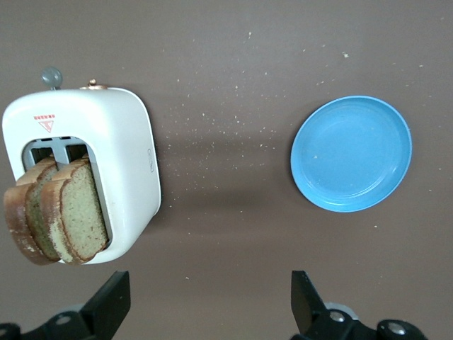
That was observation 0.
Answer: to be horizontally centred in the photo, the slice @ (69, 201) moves right.
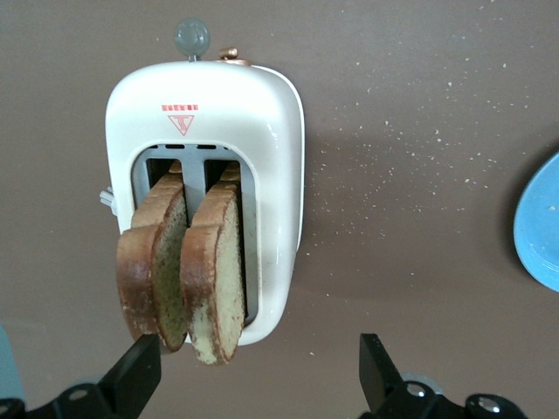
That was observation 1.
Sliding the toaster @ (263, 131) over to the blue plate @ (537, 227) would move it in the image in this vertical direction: down.
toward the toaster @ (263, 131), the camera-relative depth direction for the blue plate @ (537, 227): closer
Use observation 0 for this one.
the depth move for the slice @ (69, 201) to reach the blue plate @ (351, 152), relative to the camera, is farther
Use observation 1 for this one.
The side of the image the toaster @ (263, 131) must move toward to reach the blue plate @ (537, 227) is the right.
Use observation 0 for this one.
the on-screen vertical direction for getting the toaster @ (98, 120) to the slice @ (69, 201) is down
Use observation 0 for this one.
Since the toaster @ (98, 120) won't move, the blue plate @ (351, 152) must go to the left in the image to meet it.
